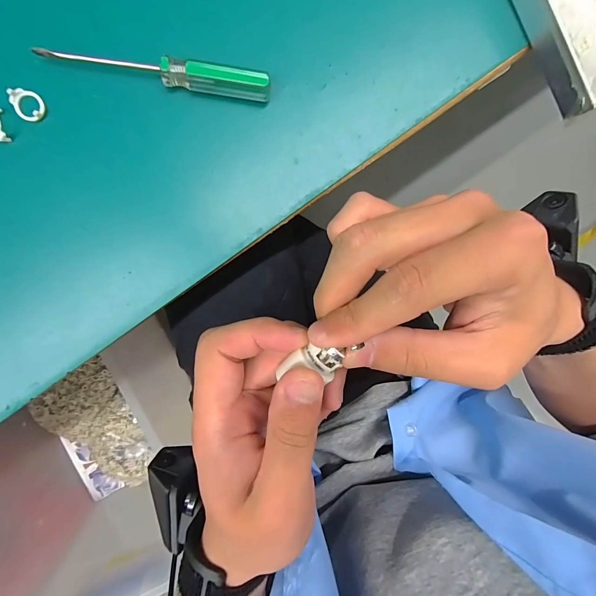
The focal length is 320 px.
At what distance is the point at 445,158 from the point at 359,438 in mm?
1018

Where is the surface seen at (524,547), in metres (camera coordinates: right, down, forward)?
(0.117, 0.129, 0.164)

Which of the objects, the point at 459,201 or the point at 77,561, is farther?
the point at 77,561

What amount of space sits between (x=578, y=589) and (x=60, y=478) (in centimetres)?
111.0

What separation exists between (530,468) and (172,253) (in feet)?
1.408

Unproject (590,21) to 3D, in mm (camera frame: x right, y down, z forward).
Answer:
(162, -153, 176)

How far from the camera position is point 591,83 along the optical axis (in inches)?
7.17

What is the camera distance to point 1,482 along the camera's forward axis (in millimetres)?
755

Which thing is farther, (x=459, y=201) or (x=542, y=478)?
(x=542, y=478)

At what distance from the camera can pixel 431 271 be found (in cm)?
10.8

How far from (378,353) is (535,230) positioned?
0.071m

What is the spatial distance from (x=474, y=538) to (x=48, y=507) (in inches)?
40.95

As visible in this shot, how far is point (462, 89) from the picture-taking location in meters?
0.193

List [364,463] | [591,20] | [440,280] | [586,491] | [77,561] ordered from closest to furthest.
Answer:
[440,280], [591,20], [586,491], [364,463], [77,561]

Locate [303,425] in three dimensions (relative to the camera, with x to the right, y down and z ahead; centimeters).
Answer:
(0.2, 5.2, 12.8)

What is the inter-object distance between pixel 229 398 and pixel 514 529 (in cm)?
16.9

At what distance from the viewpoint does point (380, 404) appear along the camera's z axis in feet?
1.013

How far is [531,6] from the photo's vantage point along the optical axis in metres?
0.180

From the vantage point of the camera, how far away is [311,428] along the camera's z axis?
0.131 m

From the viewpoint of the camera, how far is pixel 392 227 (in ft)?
0.394

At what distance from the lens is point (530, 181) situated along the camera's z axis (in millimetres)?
1345

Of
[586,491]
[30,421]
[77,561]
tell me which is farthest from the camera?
[30,421]

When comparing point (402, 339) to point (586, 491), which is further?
point (586, 491)
